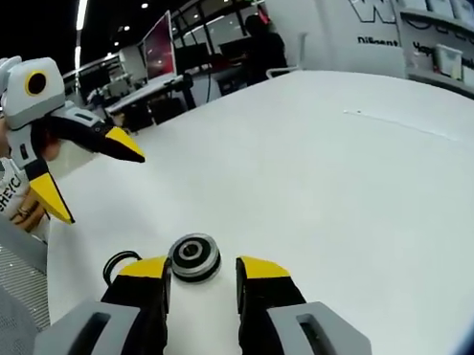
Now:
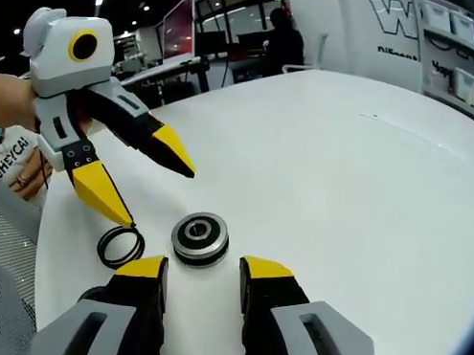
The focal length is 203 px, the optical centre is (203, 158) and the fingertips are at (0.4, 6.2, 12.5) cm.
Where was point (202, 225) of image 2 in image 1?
[194, 245]
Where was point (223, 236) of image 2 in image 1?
[214, 253]
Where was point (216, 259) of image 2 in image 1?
[209, 275]
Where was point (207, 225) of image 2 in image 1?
[198, 245]
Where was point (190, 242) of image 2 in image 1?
[184, 262]
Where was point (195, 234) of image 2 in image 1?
[189, 255]
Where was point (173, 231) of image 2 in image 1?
[169, 253]
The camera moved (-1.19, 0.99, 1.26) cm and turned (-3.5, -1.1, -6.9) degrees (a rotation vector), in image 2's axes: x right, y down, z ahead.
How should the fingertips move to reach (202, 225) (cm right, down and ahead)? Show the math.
In image 1: (194, 245)
Lens distortion: too large to triangulate
Depth: about 14.4 cm
Right of the camera: about -0.1 cm
Down from the camera: about 5.0 cm
From the fingertips = (right, down, depth) - fingertips = (-0.1, 5.0, 14.4) - (0.4, 6.2, 12.5) = (-0.5, -1.2, 1.9) cm
Between the fingers? no
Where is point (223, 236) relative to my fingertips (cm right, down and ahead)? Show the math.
In image 1: (214, 253)
Lens distortion: too large to triangulate
Depth: about 13.2 cm
Right of the camera: about 1.4 cm
Down from the camera: about 5.4 cm
From the fingertips = (right, down, depth) - fingertips = (1.4, 5.4, 13.2) - (0.4, 6.2, 12.5) = (1.0, -0.8, 0.7) cm
Between the fingers? maybe
